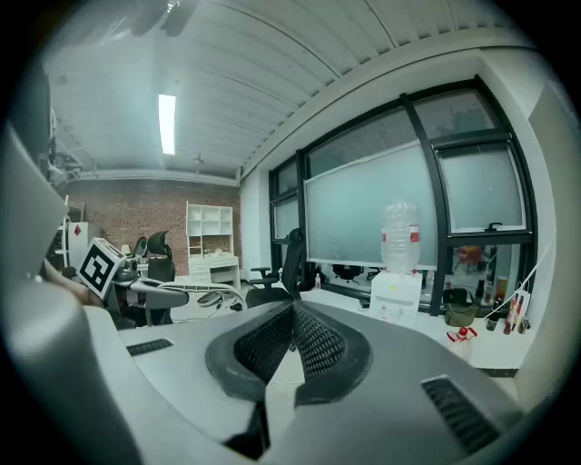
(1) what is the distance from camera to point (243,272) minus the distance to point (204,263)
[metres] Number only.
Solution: 0.78
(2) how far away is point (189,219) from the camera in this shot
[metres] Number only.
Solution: 2.56
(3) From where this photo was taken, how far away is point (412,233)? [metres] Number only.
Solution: 0.65
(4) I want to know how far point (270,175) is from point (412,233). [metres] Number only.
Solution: 2.77
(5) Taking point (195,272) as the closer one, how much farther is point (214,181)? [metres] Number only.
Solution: 0.41
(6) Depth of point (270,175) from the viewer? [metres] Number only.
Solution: 2.84
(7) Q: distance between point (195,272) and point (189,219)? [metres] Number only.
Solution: 1.14
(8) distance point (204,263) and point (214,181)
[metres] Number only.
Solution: 1.86
